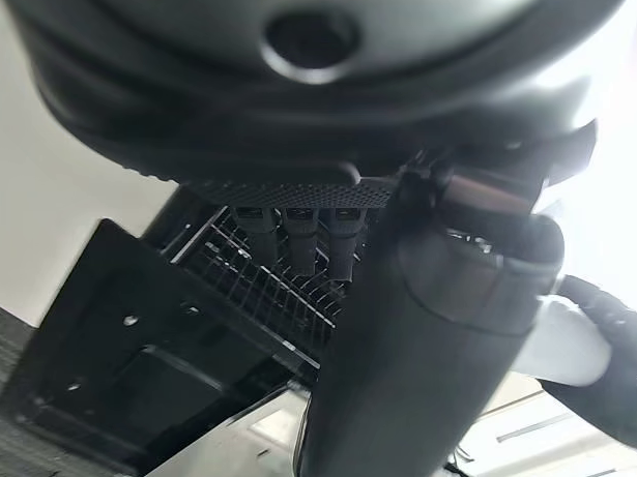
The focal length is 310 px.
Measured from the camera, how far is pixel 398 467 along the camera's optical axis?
7.9 cm

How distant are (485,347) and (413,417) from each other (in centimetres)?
2.6

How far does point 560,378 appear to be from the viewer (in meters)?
0.25

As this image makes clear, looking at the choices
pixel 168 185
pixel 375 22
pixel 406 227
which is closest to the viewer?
pixel 375 22

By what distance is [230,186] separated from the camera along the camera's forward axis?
0.09 m

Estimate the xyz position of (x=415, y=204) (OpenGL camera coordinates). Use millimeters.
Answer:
(19, 7, -61)

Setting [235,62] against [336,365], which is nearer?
[235,62]

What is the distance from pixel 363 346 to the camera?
71 millimetres

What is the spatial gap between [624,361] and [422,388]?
11.67 inches

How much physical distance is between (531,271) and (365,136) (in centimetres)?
4.0

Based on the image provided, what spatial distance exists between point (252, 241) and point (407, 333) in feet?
0.35

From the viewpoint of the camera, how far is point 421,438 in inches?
2.90

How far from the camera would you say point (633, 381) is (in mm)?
235

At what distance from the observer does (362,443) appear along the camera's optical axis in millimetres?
78

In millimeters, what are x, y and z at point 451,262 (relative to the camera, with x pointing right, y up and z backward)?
(24, -4, -56)

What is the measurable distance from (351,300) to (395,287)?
0.60 inches

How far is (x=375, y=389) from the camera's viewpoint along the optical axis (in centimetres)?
7.1

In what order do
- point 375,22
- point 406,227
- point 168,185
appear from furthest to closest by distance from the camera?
point 168,185 → point 406,227 → point 375,22

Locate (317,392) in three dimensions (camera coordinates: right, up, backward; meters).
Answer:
(0.000, -0.045, -0.089)

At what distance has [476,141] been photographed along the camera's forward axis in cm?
5.4

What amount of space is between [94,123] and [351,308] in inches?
2.41

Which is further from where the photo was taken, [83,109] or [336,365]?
[336,365]
